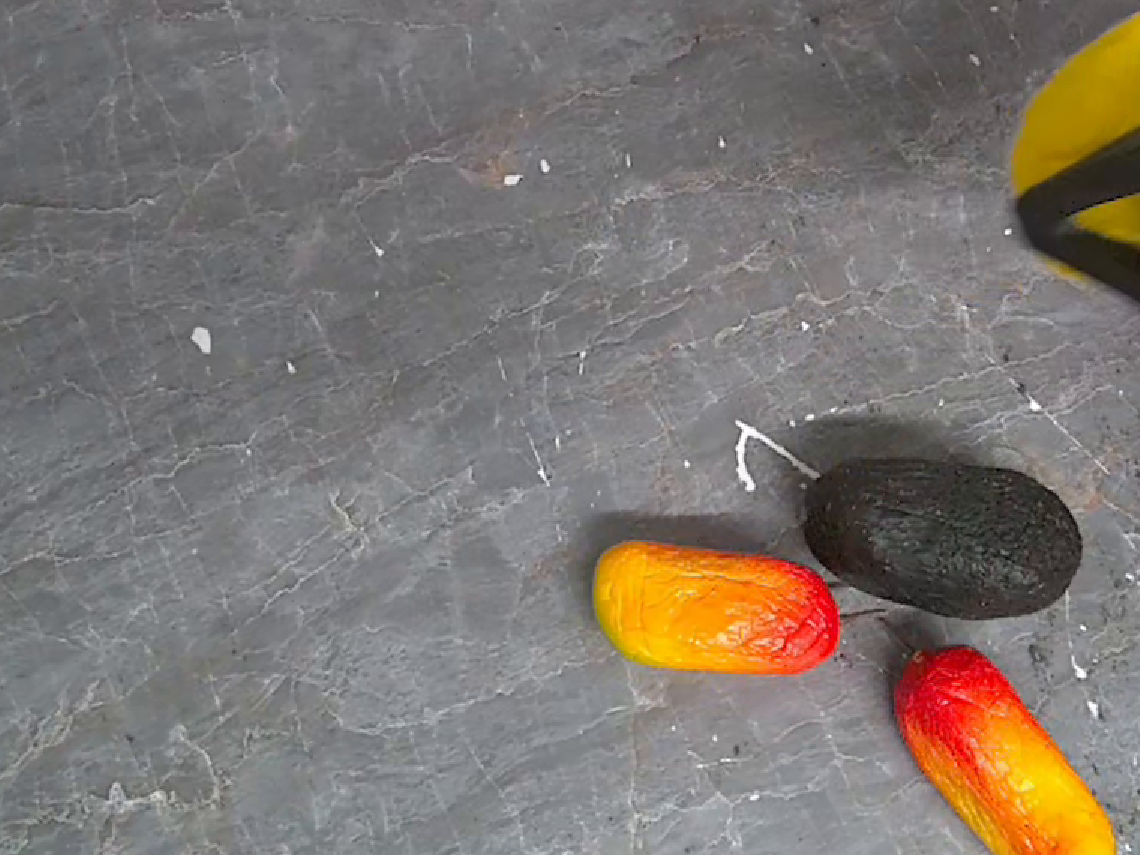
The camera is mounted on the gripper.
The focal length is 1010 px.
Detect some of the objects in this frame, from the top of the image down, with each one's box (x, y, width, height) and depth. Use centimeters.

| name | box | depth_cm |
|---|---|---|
| dark avocado | [804, 459, 278, 161] | 32.9 |
| red and yellow fruit | [594, 542, 246, 133] | 32.8 |

